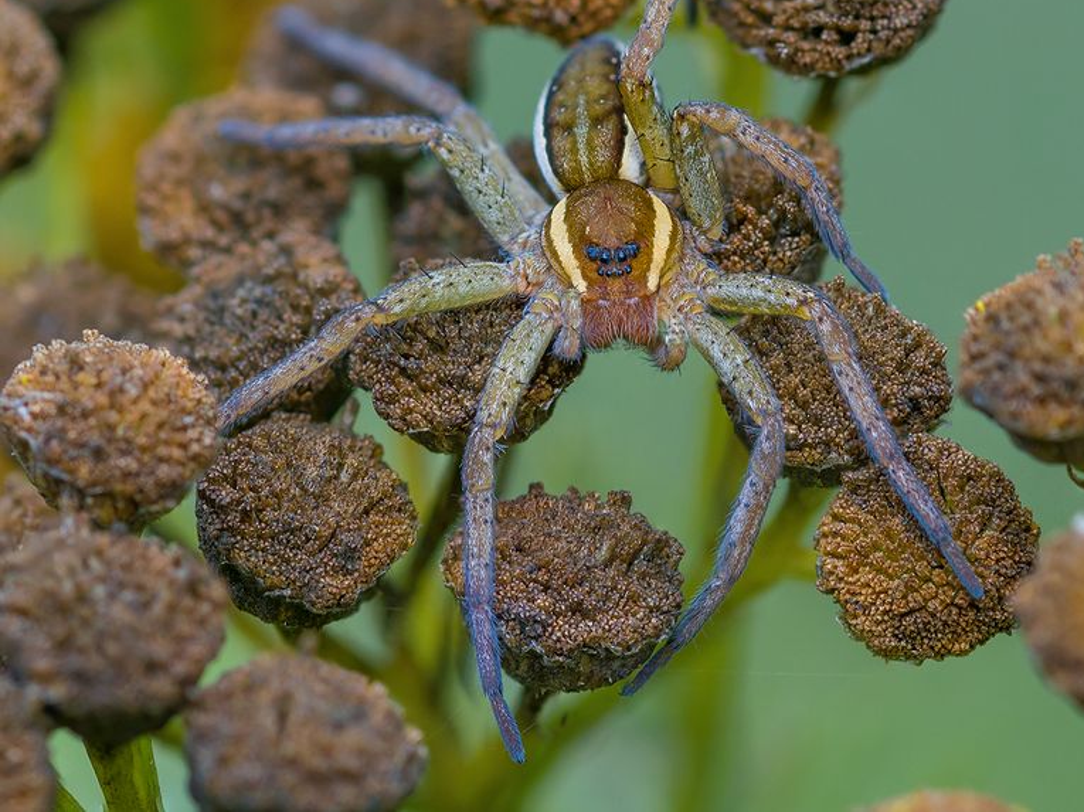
- Work out how far the spider is from the camera's viewpoint.
- Estimated at 5.3 in.
- Width across the spider, please.
- 1.2 in or so.
- length the spider please
- It's 1.7 in long.
